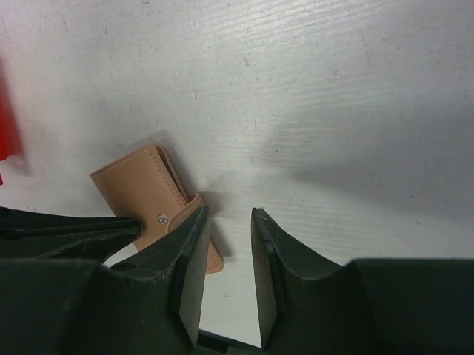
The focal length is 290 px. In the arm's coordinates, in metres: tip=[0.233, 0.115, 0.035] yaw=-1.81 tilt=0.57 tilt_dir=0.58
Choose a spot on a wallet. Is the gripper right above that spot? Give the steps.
Wallet: pixel (141, 186)
Where the gripper would land: (257, 180)
Error right in the image ≈ -0.079 m
Error up in the image ≈ -0.014 m
Image right, in the arm's axes = (cos(yaw), sin(yaw)) = (cos(-1.81), sin(-1.81)) = (-0.237, -0.972)
Image up, in the arm's axes = (-sin(yaw), cos(yaw)) = (0.972, -0.237)
Move = error right · image right + error up · image up = -0.079 · (-0.237, -0.972) + (-0.014) · (0.972, -0.237) = (0.005, 0.080) m
Target = tip + move = (0.233, 0.115) + (0.005, 0.080) = (0.238, 0.195) m
Distance to move = √(0.005² + 0.080²) = 0.080 m
Lined up (within 0.02 m)? 0.080 ≥ 0.02, so no
